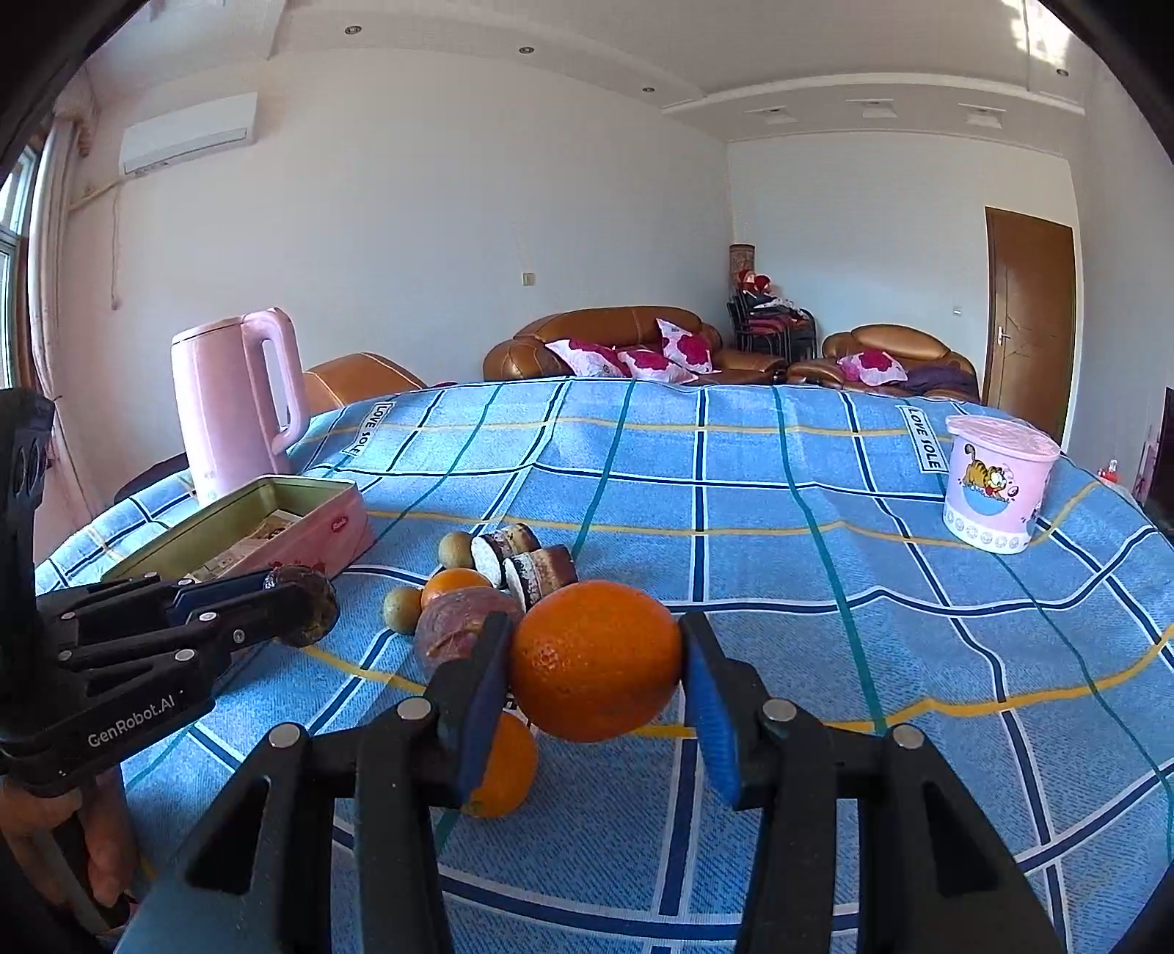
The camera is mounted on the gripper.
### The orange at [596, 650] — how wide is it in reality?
I'd say 40 mm.

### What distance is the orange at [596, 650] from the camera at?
About 98 mm.

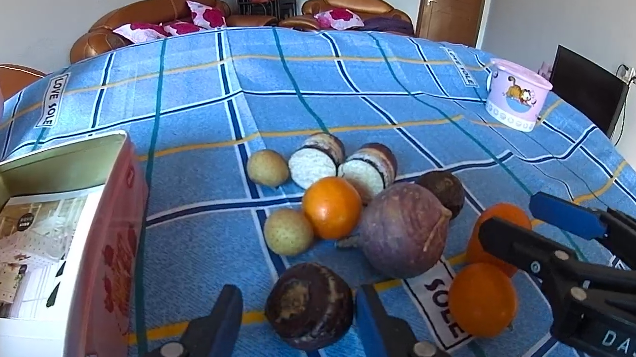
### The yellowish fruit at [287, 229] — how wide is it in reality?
I'd say 25 mm.

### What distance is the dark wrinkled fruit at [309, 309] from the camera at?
About 109 mm.

